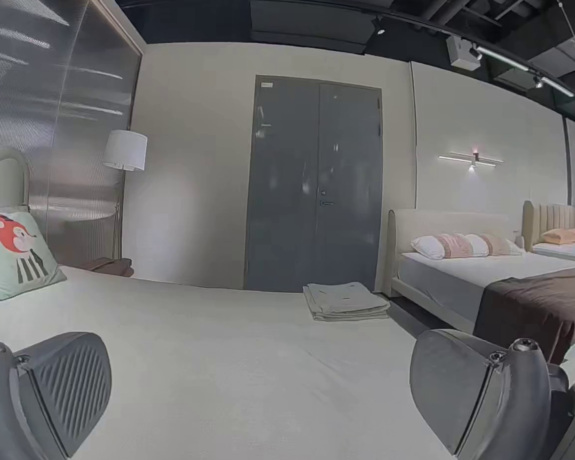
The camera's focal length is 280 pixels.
The surface at 257,174 or the surface at 192,419: which one is farther away from the camera? Return JSON.
=> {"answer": "surface at 257,174"}
From where the camera is, is the surface at 20,121 the more distant one compared to the surface at 176,14? Return JSON.
=> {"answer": false}
How far away does the surface at 193,304 sit from the point where this was shot, in m? Return JSON.
=> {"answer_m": 1.05}
Please tell me the depth of the surface at 249,226 as seen from the camera. Report lengths in m. Return JSON.
=> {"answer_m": 2.86}
More than 1.1 m between the camera and the surface at 150,209? Return JSON.
=> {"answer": true}
